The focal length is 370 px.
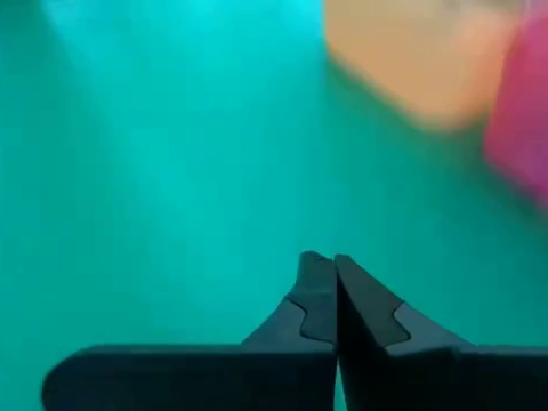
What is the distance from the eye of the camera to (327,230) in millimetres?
165

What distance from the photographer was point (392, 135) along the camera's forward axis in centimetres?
19.7

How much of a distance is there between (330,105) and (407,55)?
0.050 m

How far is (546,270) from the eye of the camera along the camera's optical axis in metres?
0.146

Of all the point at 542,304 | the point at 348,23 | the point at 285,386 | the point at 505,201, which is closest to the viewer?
the point at 285,386

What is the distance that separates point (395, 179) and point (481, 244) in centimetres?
4.9

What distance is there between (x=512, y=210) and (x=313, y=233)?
3.72 inches

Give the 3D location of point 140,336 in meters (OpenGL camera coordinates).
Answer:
(-0.050, -0.049, -0.141)

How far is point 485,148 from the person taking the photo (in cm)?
18.0

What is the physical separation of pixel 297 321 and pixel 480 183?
0.151 meters

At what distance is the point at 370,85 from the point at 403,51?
3.7 centimetres

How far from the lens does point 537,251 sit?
151 millimetres

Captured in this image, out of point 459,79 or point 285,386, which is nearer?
point 285,386

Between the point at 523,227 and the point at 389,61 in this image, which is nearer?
the point at 523,227

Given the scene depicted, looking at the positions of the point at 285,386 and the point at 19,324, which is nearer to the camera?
the point at 285,386

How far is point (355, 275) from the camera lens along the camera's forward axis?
87mm

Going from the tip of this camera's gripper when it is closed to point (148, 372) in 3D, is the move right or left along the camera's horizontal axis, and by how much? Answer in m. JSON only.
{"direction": "left", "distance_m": 0.029}

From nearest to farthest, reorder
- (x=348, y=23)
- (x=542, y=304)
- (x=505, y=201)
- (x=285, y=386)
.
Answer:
(x=285, y=386), (x=542, y=304), (x=505, y=201), (x=348, y=23)

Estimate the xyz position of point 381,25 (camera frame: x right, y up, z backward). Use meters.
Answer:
(0.056, 0.094, -0.188)

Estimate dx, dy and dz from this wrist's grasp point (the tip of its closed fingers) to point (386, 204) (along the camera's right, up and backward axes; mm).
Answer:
(35, 19, -63)

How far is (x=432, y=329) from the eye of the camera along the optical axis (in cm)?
6.0

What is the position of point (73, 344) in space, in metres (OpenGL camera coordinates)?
(-0.074, -0.052, -0.141)

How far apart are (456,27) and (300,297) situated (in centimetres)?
14.2

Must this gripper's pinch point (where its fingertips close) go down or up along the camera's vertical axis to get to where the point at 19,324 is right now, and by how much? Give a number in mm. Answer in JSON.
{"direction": "down", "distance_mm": 27}

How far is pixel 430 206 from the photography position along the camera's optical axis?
16.9cm

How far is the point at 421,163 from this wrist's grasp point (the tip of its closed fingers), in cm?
10.4

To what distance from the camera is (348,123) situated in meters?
0.205
